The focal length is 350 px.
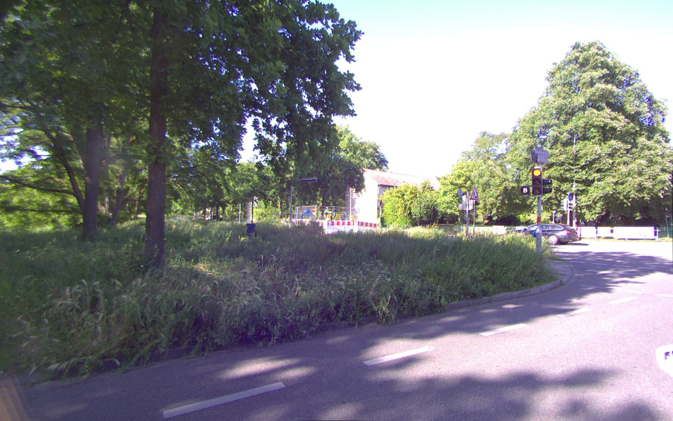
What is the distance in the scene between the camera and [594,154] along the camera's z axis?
26684 millimetres

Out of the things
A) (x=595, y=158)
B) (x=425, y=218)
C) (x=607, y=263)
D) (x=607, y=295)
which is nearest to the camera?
(x=607, y=295)

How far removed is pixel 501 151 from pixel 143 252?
2323 inches

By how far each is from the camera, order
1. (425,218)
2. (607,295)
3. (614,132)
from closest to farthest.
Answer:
(607,295) < (614,132) < (425,218)

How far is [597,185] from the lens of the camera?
2565 cm

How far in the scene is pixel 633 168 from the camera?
24603mm

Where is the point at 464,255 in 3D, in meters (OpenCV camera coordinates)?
(2.66, 0.87, 7.32)

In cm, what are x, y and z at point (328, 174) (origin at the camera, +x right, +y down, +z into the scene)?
(-93, -336, 3176)

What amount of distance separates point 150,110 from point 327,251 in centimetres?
481

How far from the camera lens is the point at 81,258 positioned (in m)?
5.76

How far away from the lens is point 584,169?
2801cm

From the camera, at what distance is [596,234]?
27.8 m

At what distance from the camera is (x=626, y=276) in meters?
9.21

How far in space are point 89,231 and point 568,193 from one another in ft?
103

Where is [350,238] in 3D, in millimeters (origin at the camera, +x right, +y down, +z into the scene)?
(293, 627, 8916)

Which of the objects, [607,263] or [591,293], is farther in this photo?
[607,263]

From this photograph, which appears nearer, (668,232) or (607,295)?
(607,295)

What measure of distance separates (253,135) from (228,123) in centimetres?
116

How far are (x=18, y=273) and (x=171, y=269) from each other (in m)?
1.85

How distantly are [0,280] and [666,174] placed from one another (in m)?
35.2

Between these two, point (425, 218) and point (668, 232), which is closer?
point (668, 232)

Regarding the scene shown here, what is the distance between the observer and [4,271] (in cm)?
442

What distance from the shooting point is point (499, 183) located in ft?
103
